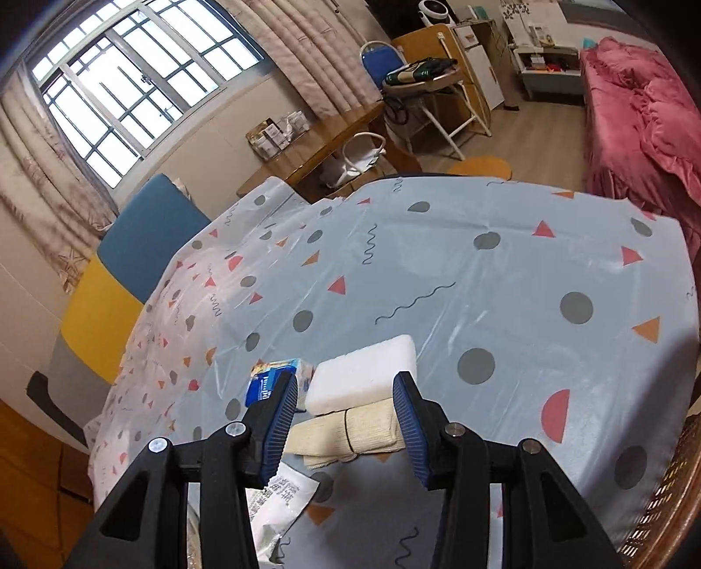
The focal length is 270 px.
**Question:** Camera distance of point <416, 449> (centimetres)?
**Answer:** 7.7 centimetres

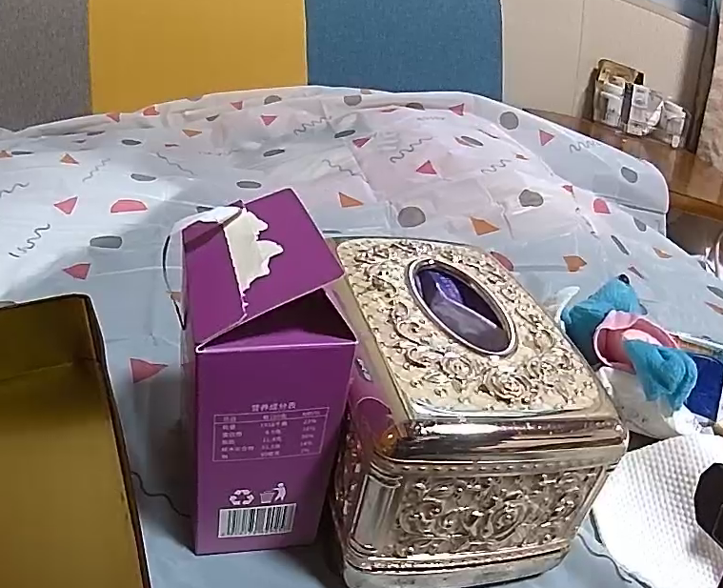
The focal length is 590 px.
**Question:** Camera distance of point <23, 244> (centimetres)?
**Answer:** 47.9 centimetres

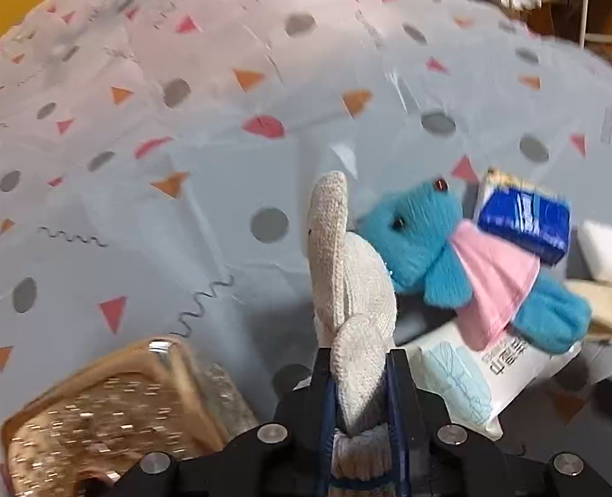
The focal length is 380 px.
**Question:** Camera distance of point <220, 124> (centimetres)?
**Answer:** 31.9 centimetres

